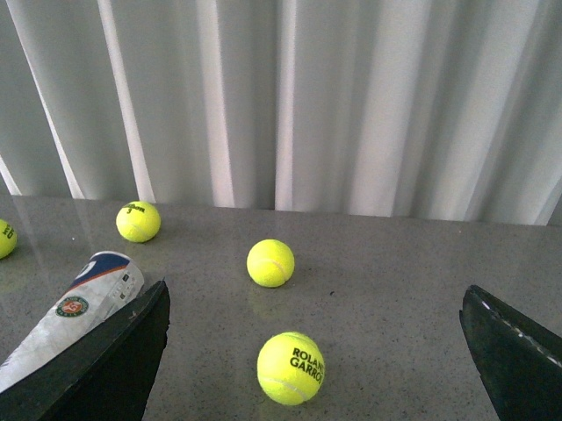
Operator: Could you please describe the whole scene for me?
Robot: Several yellow tennis balls are spread over a dark grey surface, with a mostly white tube-like object lying on the left. A pale curtain hangs across the background, and the black fingers of a gripper reach in from both sides.
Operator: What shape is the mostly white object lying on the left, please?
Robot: Long and roughly cylindrical
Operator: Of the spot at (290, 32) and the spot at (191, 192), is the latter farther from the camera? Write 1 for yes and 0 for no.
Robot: 1
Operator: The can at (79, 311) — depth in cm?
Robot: approx. 37.4 centimetres
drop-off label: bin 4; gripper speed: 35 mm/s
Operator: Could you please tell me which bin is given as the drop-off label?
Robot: The drop-off label is bin 4.
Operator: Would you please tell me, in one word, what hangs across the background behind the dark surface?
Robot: Curtain
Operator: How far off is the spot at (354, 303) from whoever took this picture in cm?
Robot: approx. 48.5 centimetres
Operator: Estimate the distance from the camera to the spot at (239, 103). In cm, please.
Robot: approx. 59.9 centimetres
